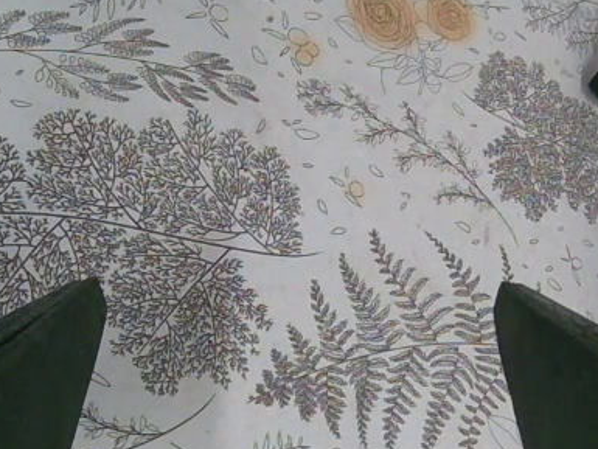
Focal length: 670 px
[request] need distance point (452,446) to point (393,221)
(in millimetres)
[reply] 99
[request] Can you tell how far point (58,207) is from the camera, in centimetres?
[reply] 23.4
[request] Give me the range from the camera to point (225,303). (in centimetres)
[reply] 25.4
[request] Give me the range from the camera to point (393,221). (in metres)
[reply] 0.296
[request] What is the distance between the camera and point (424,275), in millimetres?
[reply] 297
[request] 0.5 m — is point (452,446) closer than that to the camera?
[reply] Yes.
